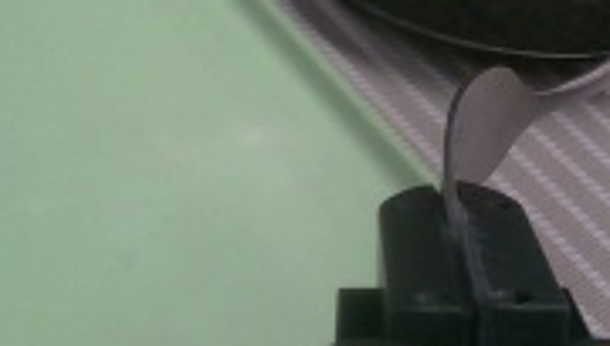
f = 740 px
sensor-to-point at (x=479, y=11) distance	28 cm.
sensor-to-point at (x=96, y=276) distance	22 cm.
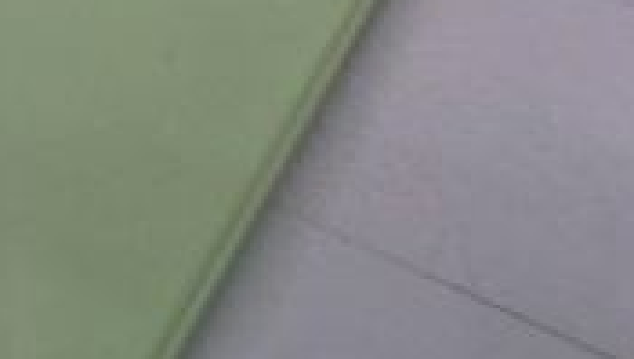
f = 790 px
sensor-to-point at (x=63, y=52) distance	21 cm.
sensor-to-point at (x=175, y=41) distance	21 cm.
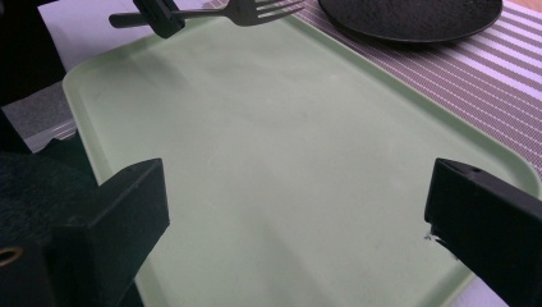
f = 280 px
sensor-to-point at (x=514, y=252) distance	7 cm.
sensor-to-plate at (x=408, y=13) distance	34 cm.
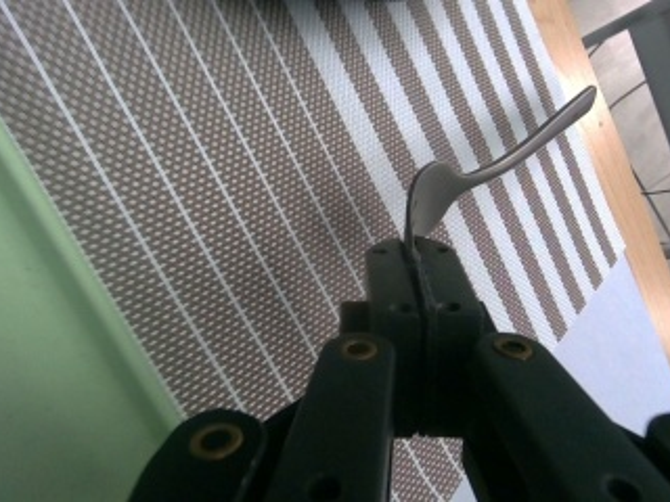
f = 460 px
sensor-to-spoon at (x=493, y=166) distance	18 cm.
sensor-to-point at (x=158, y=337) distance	11 cm.
